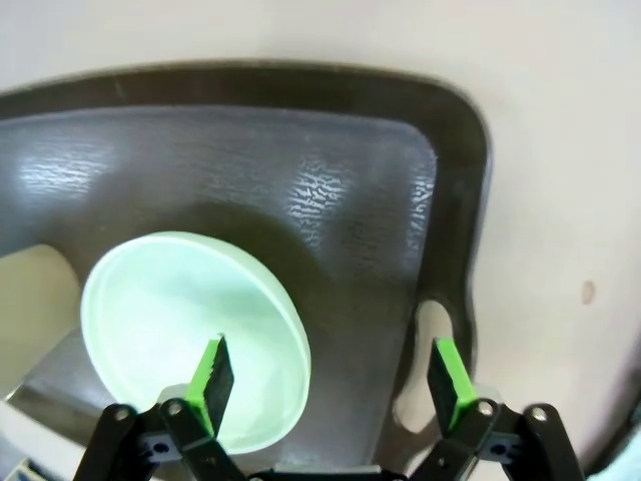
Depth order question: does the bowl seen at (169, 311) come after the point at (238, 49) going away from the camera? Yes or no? Yes
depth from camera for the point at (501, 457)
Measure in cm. 8.9 centimetres
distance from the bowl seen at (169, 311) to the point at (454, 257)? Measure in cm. 15.6 centimetres
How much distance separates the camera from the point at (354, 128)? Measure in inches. 6.6 inches
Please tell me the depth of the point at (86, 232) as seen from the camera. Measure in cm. 20.0 centimetres
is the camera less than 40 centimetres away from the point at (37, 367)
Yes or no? Yes
